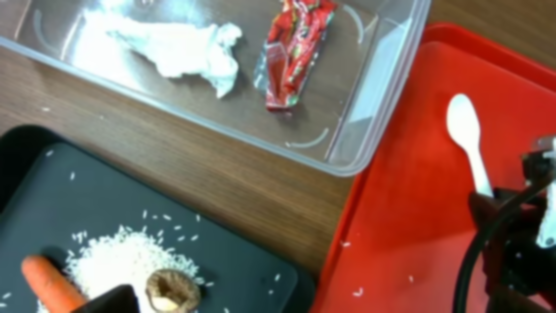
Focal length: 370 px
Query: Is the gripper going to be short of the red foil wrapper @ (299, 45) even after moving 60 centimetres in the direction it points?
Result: nope
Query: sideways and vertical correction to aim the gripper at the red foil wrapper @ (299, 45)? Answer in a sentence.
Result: Adjust 1.5 centimetres to the left and 2.8 centimetres up.
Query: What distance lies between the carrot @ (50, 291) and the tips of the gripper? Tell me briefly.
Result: Looks like 29.1 centimetres.
